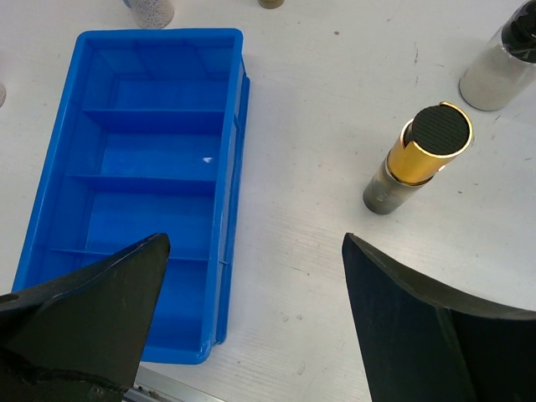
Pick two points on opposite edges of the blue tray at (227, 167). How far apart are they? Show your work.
Physical size: about 20.9 cm
Edges: (39, 181), (237, 199)
Apparent size = sqrt((237 - 39)^2 + (199 - 181)^2) = 199 px
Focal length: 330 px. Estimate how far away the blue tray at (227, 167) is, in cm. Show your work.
Distance from the camera = focal length * physical size / apparent size = 330 * 20.9 / 199 = 34.7 cm
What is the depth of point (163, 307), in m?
0.372
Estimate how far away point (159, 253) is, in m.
0.140
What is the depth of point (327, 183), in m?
0.397
